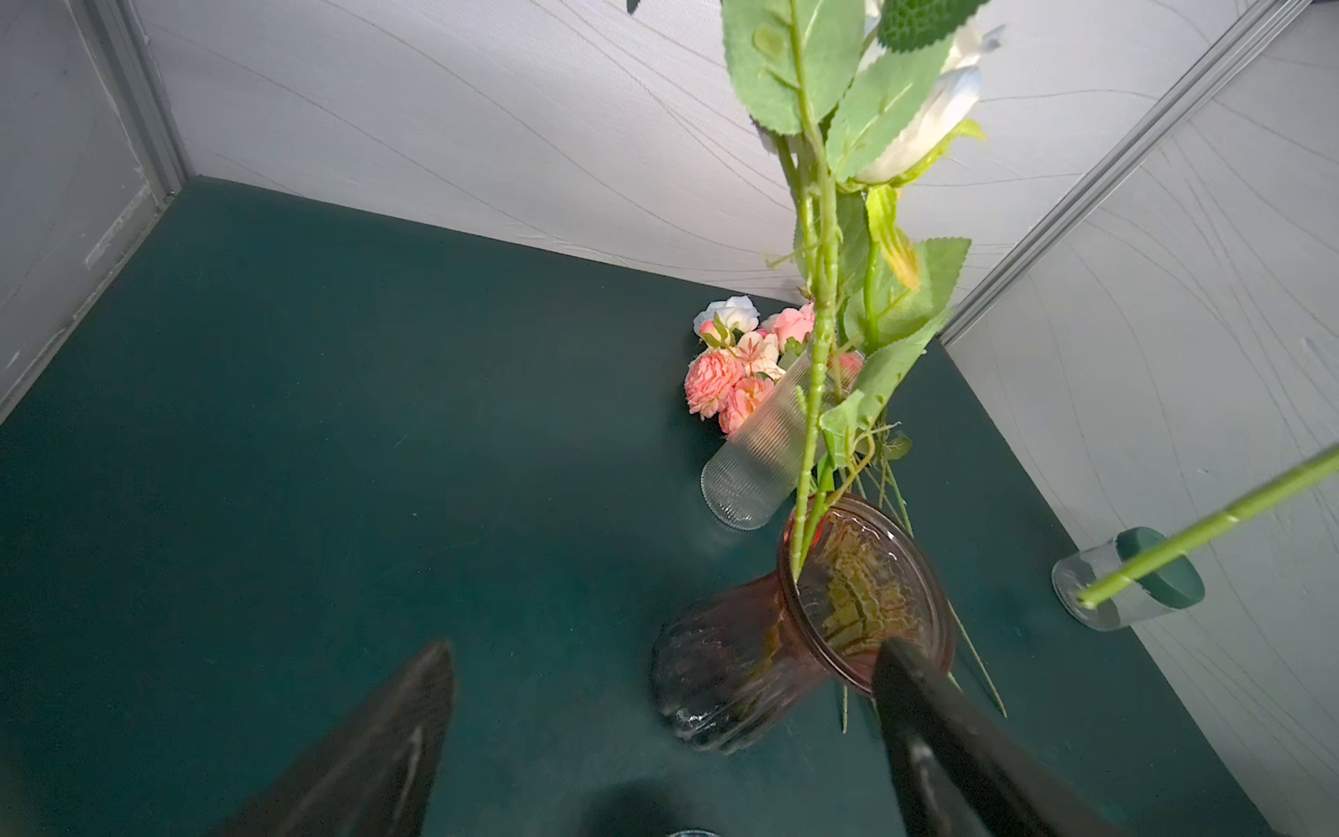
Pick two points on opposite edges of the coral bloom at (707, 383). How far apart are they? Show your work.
True size ≈ 7.6 cm
Edge pixels: (690, 411), (729, 351)
Size in pixels = √((729 − 690)² + (411 − 351)²) = 72 px
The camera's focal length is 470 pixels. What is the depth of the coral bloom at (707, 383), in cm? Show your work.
Depth = focal length × true size / size in pixels = 470 × 7.6 / 72 = 49.6 cm
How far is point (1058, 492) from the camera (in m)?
0.736
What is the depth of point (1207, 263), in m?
0.607
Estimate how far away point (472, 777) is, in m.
0.303
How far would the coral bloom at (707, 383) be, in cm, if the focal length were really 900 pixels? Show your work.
Depth = focal length × true size / size in pixels = 900 × 7.6 / 72 = 95.0 cm
